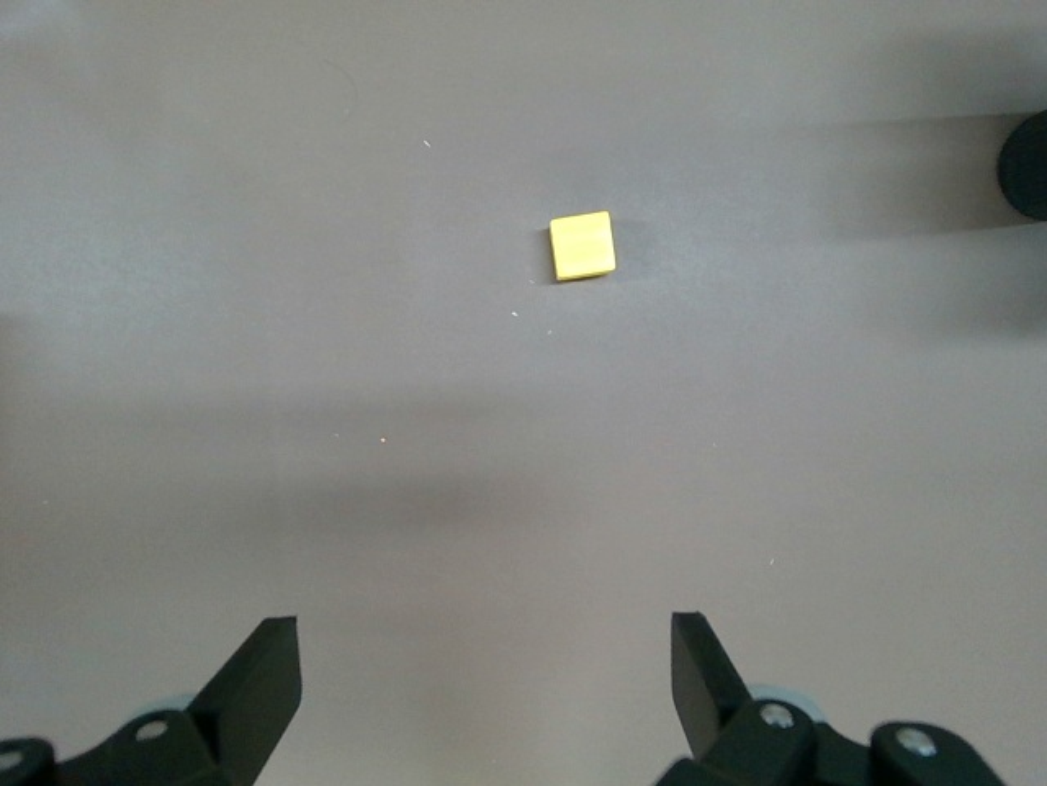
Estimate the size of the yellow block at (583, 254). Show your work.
Real size ≈ 5.2 cm
Edge pixels: (578, 215), (587, 276)
Size in pixels = √((587 − 578)² + (276 − 215)²) = 62 px
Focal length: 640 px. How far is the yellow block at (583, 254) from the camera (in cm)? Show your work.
Depth = focal length × real size ÷ size in pixels = 640 × 5.2 ÷ 62 = 53.7 cm
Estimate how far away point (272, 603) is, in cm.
62.9
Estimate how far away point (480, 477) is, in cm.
60.7
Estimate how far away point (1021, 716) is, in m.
0.621
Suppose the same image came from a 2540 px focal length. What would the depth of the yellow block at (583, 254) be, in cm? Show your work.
Depth = focal length × real size ÷ size in pixels = 2540 × 5.2 ÷ 62 = 213.0 cm
